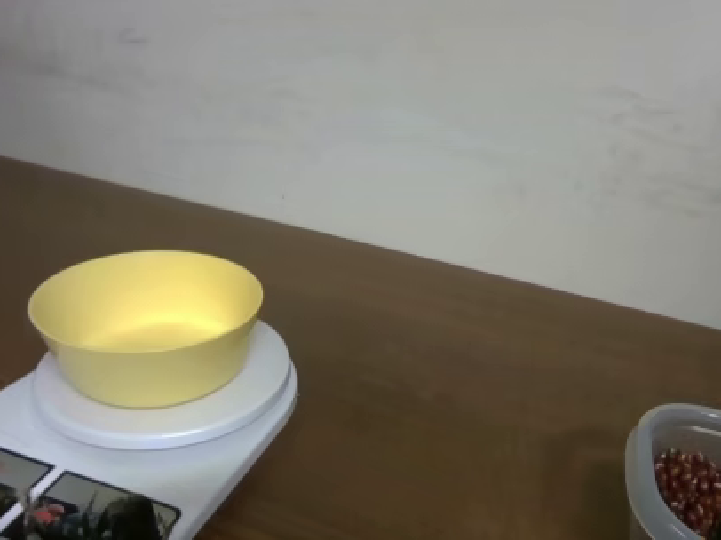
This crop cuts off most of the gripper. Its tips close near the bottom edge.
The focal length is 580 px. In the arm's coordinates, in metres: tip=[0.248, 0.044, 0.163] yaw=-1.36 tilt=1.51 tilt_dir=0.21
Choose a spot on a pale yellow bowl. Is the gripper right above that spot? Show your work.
Pale yellow bowl: at (144, 317)
Where the gripper would land: below the picture
Gap right in the picture ≈ -0.178 m
Gap up in the picture ≈ 0.257 m
Picture right, in the arm's axes = (cos(yaw), sin(yaw)) = (cos(-1.36), sin(-1.36)) = (0.209, -0.978)
Picture up, in the arm's axes = (-sin(yaw), cos(yaw)) = (0.978, 0.209)
Move = gap right * picture right + gap up * picture up = -0.178 * (0.209, -0.978) + 0.257 * (0.978, 0.209) = (0.214, 0.228) m
Target = tip + move = (0.248, 0.044) + (0.214, 0.228) = (0.462, 0.272) m
Distance to move = sqrt(0.214^2 + 0.228^2) = 0.313 m
Lined up (within 0.02 m)? 0.313 >= 0.02, so no
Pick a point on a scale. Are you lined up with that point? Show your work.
Scale: at (48, 444)
Where the gripper would land: below the picture
Gap right in the picture ≈ -0.187 m
Gap up in the picture ≈ 0.163 m
Picture right, in the arm's axes = (cos(yaw), sin(yaw)) = (cos(-1.36), sin(-1.36)) = (0.209, -0.978)
Picture up, in the arm's axes = (-sin(yaw), cos(yaw)) = (0.978, 0.209)
Move = gap right * picture right + gap up * picture up = -0.187 * (0.209, -0.978) + 0.163 * (0.978, 0.209) = (0.120, 0.217) m
Target = tip + move = (0.248, 0.044) + (0.120, 0.217) = (0.368, 0.261) m
Distance to move = sqrt(0.120^2 + 0.217^2) = 0.248 m
Lined up (within 0.02 m)? 0.248 >= 0.02, so no
